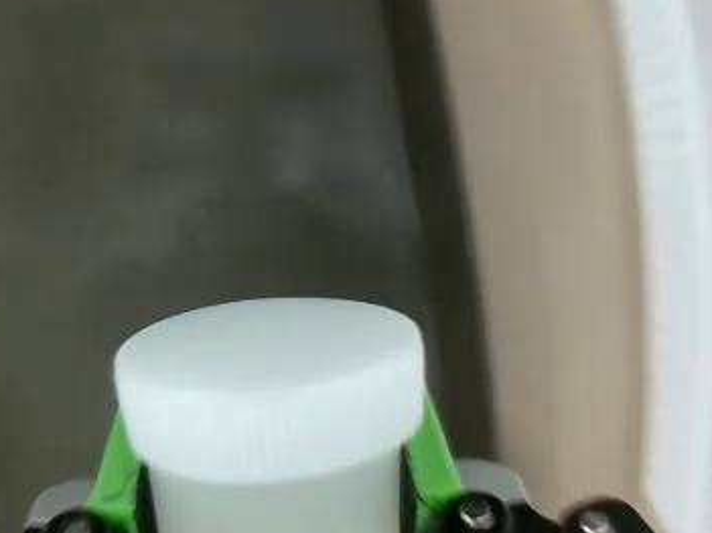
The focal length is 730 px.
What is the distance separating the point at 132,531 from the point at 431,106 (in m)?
0.236

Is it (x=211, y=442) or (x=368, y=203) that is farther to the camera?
(x=368, y=203)

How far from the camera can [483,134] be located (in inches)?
12.50

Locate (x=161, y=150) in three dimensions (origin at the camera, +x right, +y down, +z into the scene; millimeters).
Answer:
(-83, -50, 305)

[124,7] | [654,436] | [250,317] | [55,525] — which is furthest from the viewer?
[654,436]

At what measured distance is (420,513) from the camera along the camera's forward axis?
0.116 metres

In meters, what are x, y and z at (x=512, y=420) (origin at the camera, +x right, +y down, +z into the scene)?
(0.074, 0.071, 0.333)

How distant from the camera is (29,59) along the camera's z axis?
0.972ft

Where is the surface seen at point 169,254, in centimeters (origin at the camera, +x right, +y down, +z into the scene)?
(-8.0, -0.5, 31.1)

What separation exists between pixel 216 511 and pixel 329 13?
0.241 metres

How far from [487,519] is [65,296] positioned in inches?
10.04

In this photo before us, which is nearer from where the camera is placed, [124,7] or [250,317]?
[250,317]

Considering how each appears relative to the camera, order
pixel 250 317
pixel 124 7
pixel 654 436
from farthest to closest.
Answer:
1. pixel 654 436
2. pixel 124 7
3. pixel 250 317

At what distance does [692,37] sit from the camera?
318mm

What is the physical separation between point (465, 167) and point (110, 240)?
158 millimetres

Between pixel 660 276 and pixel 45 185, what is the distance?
28.0cm

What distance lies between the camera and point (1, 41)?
29.4cm

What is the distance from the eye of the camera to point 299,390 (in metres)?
0.112

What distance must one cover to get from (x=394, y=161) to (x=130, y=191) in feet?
0.376

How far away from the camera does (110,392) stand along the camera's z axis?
0.317 metres

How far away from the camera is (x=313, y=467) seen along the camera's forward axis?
4.51 inches

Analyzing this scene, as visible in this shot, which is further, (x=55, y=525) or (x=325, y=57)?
(x=325, y=57)

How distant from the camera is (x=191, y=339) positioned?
0.440 ft
